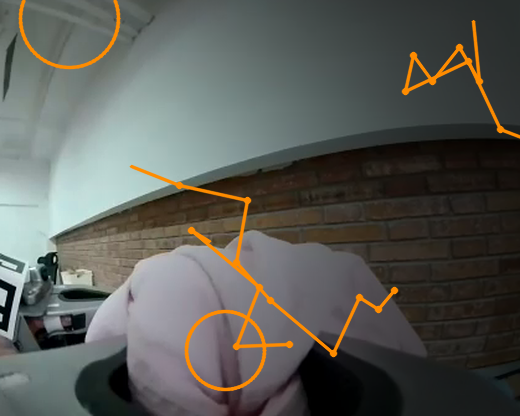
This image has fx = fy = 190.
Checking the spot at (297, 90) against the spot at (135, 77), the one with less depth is the spot at (297, 90).
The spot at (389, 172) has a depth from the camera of 49.5 cm.
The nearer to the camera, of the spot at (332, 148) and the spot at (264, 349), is the spot at (264, 349).
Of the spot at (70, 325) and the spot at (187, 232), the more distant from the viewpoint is the spot at (187, 232).
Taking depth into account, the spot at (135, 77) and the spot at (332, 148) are 110.5 cm apart.
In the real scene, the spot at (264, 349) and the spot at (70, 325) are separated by 21.4 cm, point to point.
